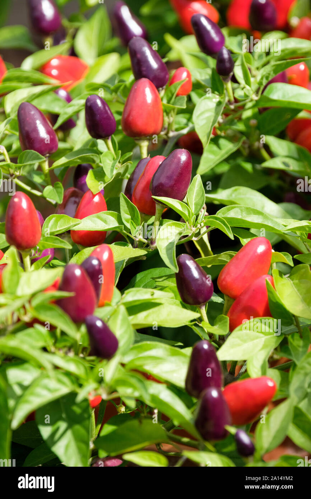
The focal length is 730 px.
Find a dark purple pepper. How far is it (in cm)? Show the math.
Pixel: (203, 369)
Endpoints: (198, 398), (206, 340)
Size in pixels = sqrt((206 - 198)^2 + (398 - 340)^2) = 59 px
Physical size ≈ 2.0 cm
Distance = focal length * physical size / size in pixels = 730 * 2.0 / 59 = 24.7 cm
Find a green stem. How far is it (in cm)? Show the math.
Pixel: (156, 224)
Endpoints: (152, 249), (159, 203)
Size in pixels = sqrt((159 - 152)^2 + (249 - 203)^2) = 47 px
Physical size ≈ 2.0 cm
Distance = focal length * physical size / size in pixels = 730 * 2.0 / 47 = 31.1 cm
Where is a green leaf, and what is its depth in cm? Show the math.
Pixel: (66, 429)
Endpoints: (57, 399), (78, 466)
Size in pixels = sqrt((78 - 57)^2 + (466 - 399)^2) = 70 px
Physical size ≈ 2.5 cm
Distance = focal length * physical size / size in pixels = 730 * 2.5 / 70 = 26.1 cm
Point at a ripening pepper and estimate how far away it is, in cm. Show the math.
Pixel: (245, 267)
Endpoints: (222, 292), (269, 241)
Size in pixels = sqrt((269 - 222)^2 + (292 - 241)^2) = 69 px
Physical size ≈ 2.9 cm
Distance = focal length * physical size / size in pixels = 730 * 2.9 / 69 = 30.7 cm
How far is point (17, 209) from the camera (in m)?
0.28
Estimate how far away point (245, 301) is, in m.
0.29
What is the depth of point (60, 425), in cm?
26.1
